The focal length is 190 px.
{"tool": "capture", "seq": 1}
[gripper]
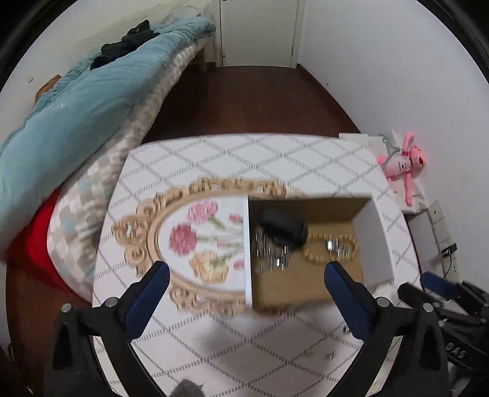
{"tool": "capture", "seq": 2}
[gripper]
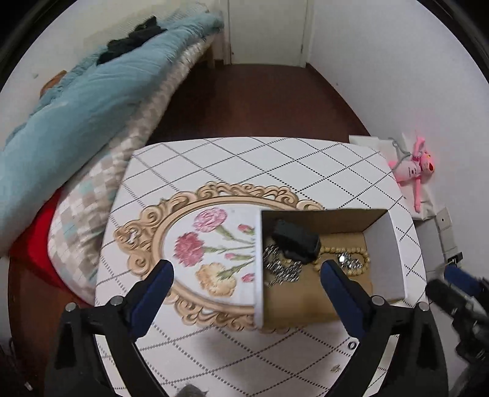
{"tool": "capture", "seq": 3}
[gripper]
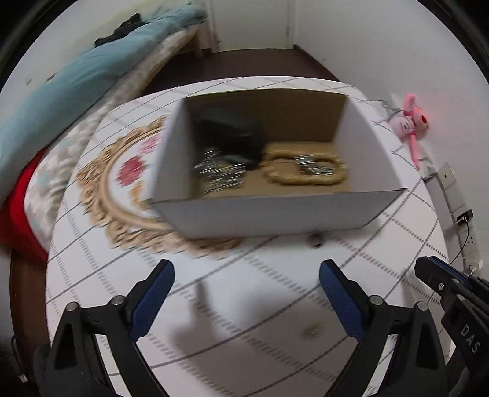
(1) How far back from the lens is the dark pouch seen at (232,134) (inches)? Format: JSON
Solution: {"estimate_in": 6.5}
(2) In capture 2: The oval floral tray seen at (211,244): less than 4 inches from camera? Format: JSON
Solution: {"estimate": false}
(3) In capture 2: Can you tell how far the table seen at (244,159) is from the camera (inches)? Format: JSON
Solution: {"estimate_in": 12.5}
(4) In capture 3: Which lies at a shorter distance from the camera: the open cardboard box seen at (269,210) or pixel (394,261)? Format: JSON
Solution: {"estimate": "open cardboard box seen at (269,210)"}
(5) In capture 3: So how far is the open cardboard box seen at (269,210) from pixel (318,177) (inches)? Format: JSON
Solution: {"estimate_in": 3.6}
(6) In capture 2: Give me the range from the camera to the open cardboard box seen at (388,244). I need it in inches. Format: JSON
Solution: {"estimate_in": 7.4}
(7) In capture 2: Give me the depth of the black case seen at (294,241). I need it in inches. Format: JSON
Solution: {"estimate_in": 7.8}
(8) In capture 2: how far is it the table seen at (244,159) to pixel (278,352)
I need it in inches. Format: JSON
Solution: {"estimate_in": 11.8}
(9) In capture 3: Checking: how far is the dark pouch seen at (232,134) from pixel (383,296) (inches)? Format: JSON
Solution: {"estimate_in": 8.3}
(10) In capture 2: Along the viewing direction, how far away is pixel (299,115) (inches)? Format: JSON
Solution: {"estimate_in": 43.2}
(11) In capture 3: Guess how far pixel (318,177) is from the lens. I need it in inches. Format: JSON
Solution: {"estimate_in": 7.0}
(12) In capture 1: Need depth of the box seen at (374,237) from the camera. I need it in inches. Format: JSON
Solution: {"estimate_in": 8.1}
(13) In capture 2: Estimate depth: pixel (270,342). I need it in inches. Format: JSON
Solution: {"estimate_in": 7.2}
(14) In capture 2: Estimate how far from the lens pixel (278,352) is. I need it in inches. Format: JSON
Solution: {"estimate_in": 6.9}
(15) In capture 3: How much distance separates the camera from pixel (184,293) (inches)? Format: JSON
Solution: {"estimate_in": 5.5}
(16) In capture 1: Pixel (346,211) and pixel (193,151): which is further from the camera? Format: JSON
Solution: {"estimate": "pixel (193,151)"}
